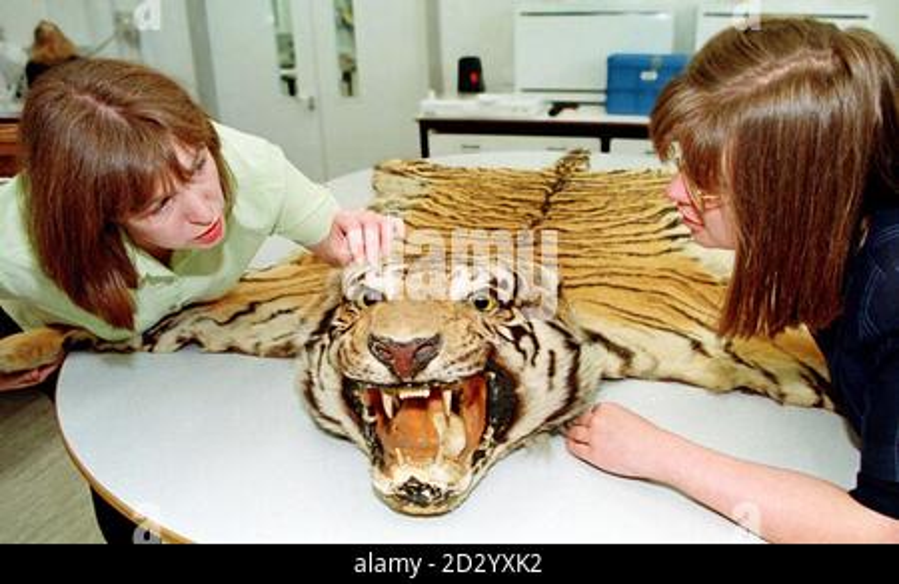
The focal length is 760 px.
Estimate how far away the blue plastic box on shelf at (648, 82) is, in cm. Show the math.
Endpoints: (606, 60), (688, 60)
Actual size ~ 33.6 cm
Apparent size = 688 - 606 = 82 px
Depth = focal length * actual size / apparent size = 760 * 33.6 / 82 = 311.4 cm
